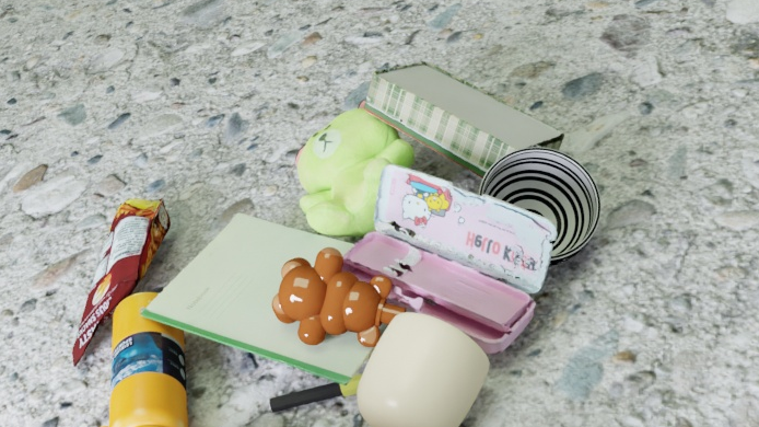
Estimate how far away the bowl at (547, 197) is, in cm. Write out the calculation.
Edges: (497, 160), (585, 246)
True size across the view: about 12.3 cm
Size in pixels = sqrt((585 - 497)^2 + (246 - 160)^2) = 123 px
Focal length: about 1000 px
Depth = focal length * true size / size in pixels = 1000 * 12.3 / 123 = 100.0 cm
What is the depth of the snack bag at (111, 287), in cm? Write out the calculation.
Edges: (142, 199), (75, 365)
True size across the view: about 20.8 cm
Size in pixels = sqrt((142 - 75)^2 + (365 - 199)^2) = 179 px
Depth = focal length * true size / size in pixels = 1000 * 20.8 / 179 = 116.2 cm
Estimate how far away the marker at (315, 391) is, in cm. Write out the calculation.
Edges: (270, 407), (357, 384)
True size across the view: about 8.7 cm
Size in pixels = sqrt((357 - 270)^2 + (407 - 384)^2) = 90 px
Depth = focal length * true size / size in pixels = 1000 * 8.7 / 90 = 96.7 cm
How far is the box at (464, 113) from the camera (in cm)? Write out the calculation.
Edges: (364, 103), (562, 138)
True size across the view: about 22.2 cm
Size in pixels = sqrt((562 - 364)^2 + (138 - 103)^2) = 201 px
Depth = focal length * true size / size in pixels = 1000 * 22.2 / 201 = 110.4 cm
